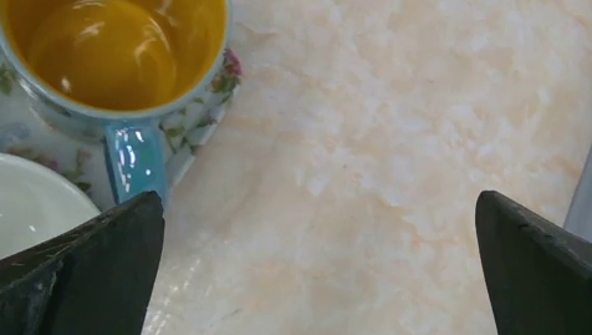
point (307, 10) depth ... 13.9 inches
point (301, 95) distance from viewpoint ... 13.8 inches
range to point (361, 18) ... 14.5 inches
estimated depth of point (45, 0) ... 10.0 inches
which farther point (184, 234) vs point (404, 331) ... point (404, 331)
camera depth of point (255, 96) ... 13.3 inches
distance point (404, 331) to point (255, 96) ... 7.5 inches
